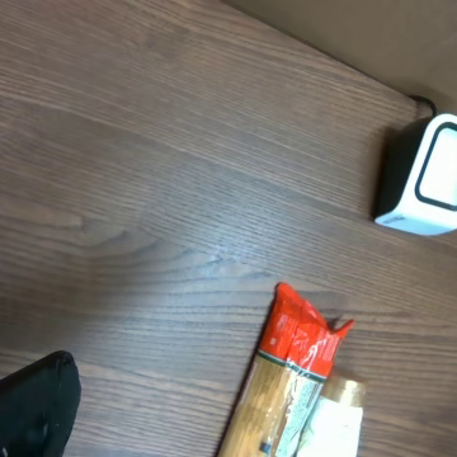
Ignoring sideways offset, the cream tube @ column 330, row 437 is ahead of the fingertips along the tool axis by 0.20 m.
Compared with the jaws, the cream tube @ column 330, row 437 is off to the right.
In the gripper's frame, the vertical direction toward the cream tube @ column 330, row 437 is down.
